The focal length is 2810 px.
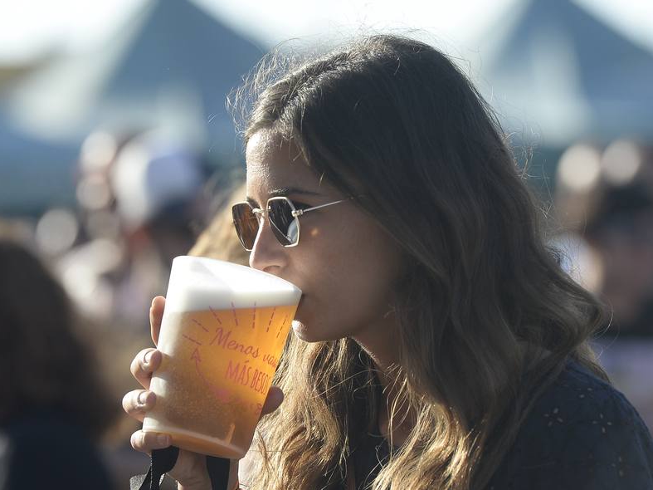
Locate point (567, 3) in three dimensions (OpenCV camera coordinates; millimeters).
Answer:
(2359, -2354, 27473)

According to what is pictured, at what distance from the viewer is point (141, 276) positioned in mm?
9659

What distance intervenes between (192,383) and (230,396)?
5cm

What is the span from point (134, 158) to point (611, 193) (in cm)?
175

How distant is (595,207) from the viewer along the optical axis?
351 inches

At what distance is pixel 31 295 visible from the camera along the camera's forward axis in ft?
23.4

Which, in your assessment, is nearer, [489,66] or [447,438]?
[447,438]

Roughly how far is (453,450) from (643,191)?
556 cm

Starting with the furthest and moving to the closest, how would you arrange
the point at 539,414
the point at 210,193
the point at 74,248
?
the point at 74,248 → the point at 210,193 → the point at 539,414

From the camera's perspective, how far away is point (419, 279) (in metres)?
3.68

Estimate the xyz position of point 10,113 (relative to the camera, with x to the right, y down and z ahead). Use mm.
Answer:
(-2810, -1169, 24950)

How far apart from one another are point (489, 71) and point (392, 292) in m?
23.2

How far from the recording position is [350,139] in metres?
3.61

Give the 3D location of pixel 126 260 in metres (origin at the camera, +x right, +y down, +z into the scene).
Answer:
(-0.74, 0.06, 10.34)

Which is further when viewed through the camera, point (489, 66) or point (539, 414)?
point (489, 66)

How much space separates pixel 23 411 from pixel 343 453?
3038 millimetres

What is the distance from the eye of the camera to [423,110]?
12.0 feet

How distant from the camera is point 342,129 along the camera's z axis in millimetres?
3618

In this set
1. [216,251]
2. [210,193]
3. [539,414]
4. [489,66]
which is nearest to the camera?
[539,414]

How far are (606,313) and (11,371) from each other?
3.38 meters

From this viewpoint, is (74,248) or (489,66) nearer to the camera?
(74,248)

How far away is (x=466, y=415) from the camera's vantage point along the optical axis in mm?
3544

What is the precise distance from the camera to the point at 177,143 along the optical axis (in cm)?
1029
